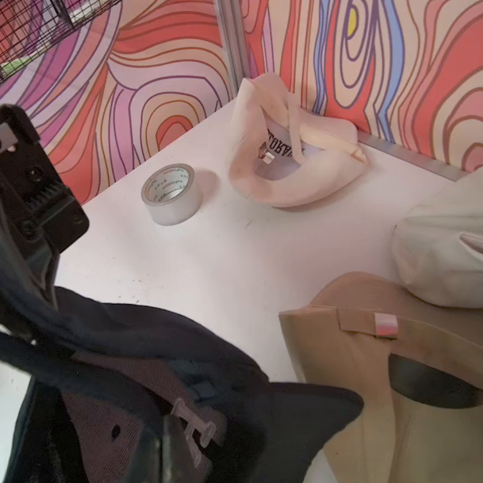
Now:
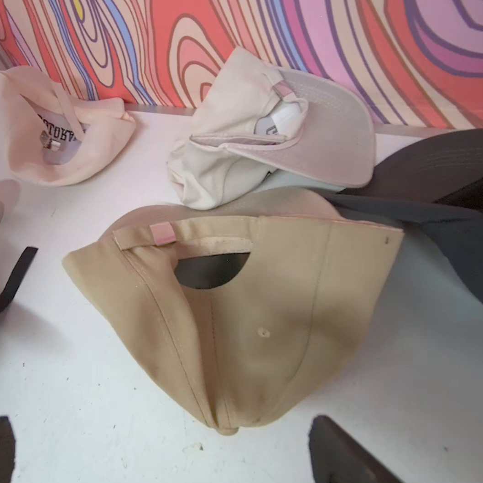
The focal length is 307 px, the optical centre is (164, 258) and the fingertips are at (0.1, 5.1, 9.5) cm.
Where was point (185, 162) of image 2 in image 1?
[434, 251]
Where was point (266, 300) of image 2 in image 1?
out of view
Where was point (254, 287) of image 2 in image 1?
out of view
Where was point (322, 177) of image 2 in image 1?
out of view
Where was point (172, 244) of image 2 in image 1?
[391, 340]
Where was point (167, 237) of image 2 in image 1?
[390, 332]
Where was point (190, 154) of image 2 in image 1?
[450, 249]
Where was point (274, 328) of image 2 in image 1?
out of view
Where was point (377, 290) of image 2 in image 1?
out of view
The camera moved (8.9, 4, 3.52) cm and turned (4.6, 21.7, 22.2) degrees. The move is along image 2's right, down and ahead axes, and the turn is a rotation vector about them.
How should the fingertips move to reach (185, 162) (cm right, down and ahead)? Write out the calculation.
Match in image 1: (434, 251)
Lens distortion: small
Without the rotation = (434, 251) rotated by (-4.6, -21.7, -22.2) degrees = (262, 213)
Shift in x = 262 - 185 = 77 px
Pixels from centre = 262 - 164 = 98 px
Depth = (focal length × move right - pixels from centre × move ahead) / shift = (307 × 8.9 - 98 × 3.52) / 77 = (2732.3 - 344.96) / 77 = 2387.34 / 77 = 31.0 cm
Right of the camera ≈ 2.1 cm
Down from the camera ≈ -9.0 cm
Offset = (right, down, depth) - fingertips = (2.1, -9.0, 31.0) - (0.1, 5.1, 9.5) = (2.0, -14.1, 21.5) cm
Would the fingertips close on that exact spot? no
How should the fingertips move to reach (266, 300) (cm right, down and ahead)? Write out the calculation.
Match in image 1: out of view, so can't triangulate
Depth by eye ≈ 22.6 cm
Right of the camera ≈ 7.5 cm
Down from the camera ≈ 2.9 cm
Offset = (right, down, depth) - fingertips = (7.5, 2.9, 22.6) - (0.1, 5.1, 9.5) = (7.4, -2.2, 13.1) cm
Would the fingertips close on that exact spot? no
